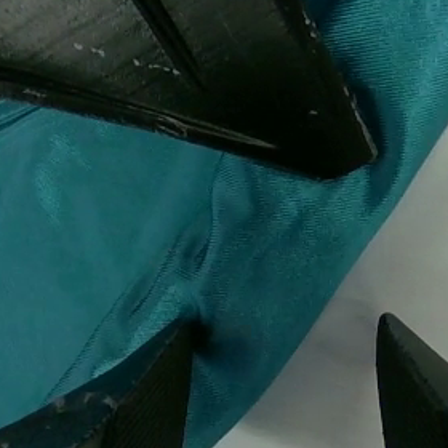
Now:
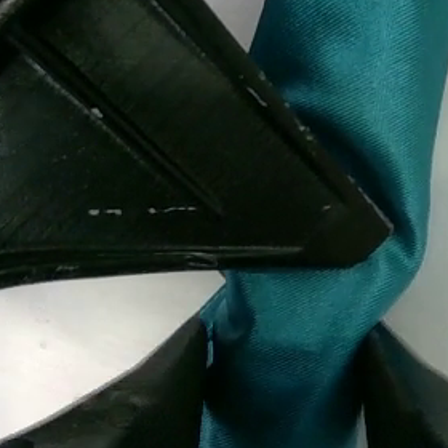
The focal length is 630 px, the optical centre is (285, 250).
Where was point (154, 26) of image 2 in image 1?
moved
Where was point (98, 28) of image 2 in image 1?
moved
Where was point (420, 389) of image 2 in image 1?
on the gripper
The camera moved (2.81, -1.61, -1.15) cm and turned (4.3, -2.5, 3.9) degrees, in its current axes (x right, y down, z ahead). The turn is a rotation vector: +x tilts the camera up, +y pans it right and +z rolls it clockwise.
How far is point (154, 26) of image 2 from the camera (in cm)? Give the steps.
Same point in image 1: it moved, so can't triangulate
Depth ≈ 9.7 cm
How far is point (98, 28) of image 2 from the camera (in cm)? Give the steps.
Same point in image 1: it moved, so can't triangulate
Depth ≈ 9.5 cm
